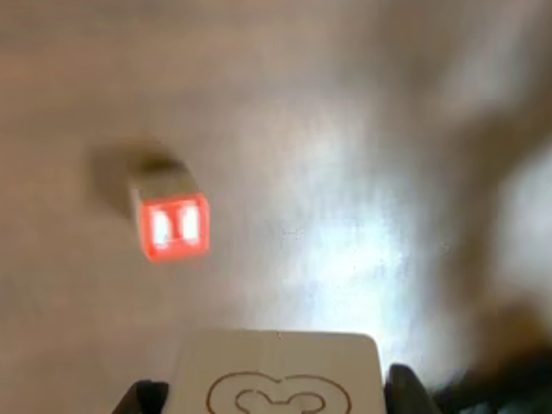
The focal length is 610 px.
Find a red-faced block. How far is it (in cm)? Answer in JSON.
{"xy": [169, 197], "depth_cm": 27.9}
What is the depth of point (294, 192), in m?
0.335
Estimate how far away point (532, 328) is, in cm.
47.2
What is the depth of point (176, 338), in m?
0.355
